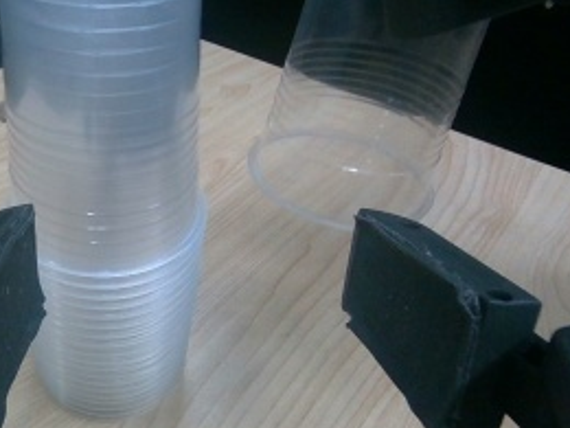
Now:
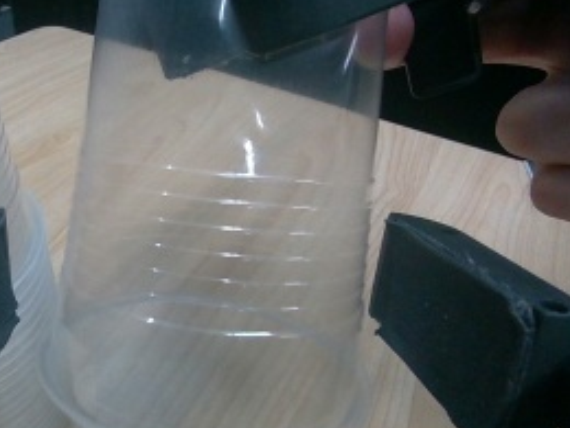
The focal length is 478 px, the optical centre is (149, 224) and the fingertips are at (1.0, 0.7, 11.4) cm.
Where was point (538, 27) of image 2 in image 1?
out of view
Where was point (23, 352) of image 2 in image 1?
[157, 317]
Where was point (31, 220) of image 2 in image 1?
[198, 205]
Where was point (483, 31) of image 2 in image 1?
out of view
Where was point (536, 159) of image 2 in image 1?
out of view
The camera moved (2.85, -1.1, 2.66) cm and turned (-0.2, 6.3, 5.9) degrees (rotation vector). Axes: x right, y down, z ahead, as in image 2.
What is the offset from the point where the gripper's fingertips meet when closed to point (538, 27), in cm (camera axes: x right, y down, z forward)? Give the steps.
In image 1: out of view, so can't triangulate
Depth: about 11.4 cm
Right of the camera: about 9.4 cm
Down from the camera: about -4.8 cm
From the fingertips = (right, down, depth) - fingertips = (9.4, -4.8, 11.4) - (1.0, 0.7, 11.4) = (8.4, -5.5, 0.0) cm
Would closing now pinch that exact spot? no
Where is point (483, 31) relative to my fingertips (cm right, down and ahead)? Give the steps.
In image 1: out of view, so can't triangulate
Depth: about 12.3 cm
Right of the camera = (x - centre x) * depth / focal length = (483 - 149) * 12.3 / 478 = 8.6 cm
Down from the camera = (y - centre y) * depth / focal length = (31 - 224) * 12.3 / 478 = -5.0 cm
From the fingertips = (right, down, depth) - fingertips = (8.6, -5.0, 12.3) - (1.0, 0.7, 11.4) = (7.6, -5.7, 0.9) cm
Would closing now pinch that exact spot? no
